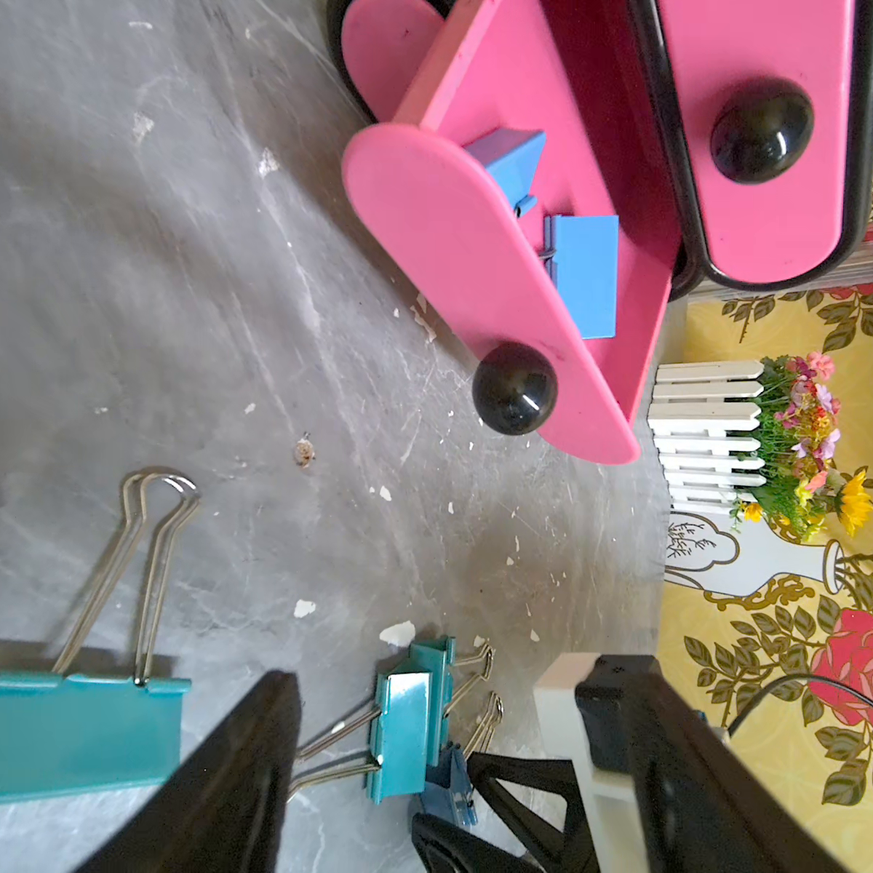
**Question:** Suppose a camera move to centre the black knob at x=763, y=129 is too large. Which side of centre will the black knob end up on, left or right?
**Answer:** left

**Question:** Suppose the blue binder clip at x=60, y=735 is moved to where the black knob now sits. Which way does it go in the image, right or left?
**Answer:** right

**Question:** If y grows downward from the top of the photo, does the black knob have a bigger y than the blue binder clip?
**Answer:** no

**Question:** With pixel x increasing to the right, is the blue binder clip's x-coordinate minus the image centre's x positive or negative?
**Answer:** negative

